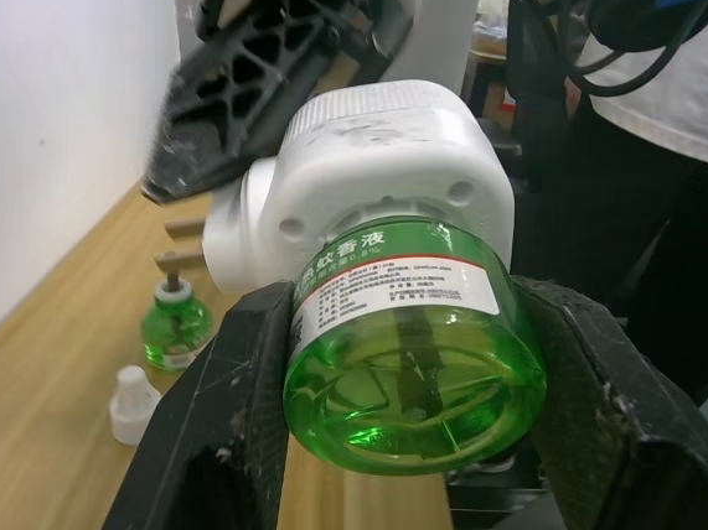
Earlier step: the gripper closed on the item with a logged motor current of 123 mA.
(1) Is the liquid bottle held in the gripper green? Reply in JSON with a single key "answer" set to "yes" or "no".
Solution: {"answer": "yes"}
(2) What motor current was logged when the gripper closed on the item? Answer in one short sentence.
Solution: The logged motor current was 123 mA.
(3) How long would a straight line from the small white cap at (x=132, y=401) to pixel (x=282, y=84) be?
Solution: Best guess: 8.3 inches.
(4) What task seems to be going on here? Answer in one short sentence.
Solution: The gripper is handling a white plug-in device with a bottle of green liquid attached to it.
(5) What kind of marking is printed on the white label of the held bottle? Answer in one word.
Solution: Text
